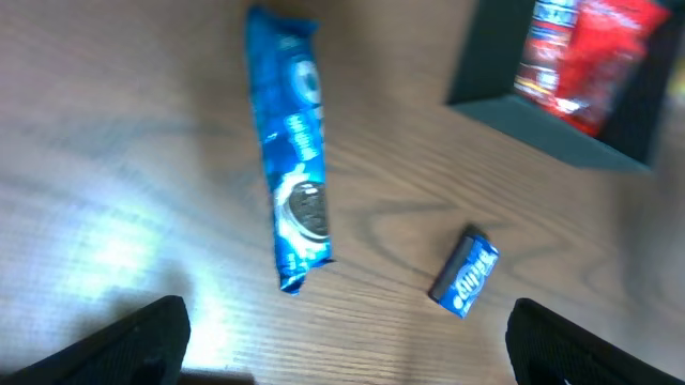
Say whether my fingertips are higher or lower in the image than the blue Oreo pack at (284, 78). lower
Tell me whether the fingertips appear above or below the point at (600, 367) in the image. above
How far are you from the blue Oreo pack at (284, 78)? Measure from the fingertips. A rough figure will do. 7 inches
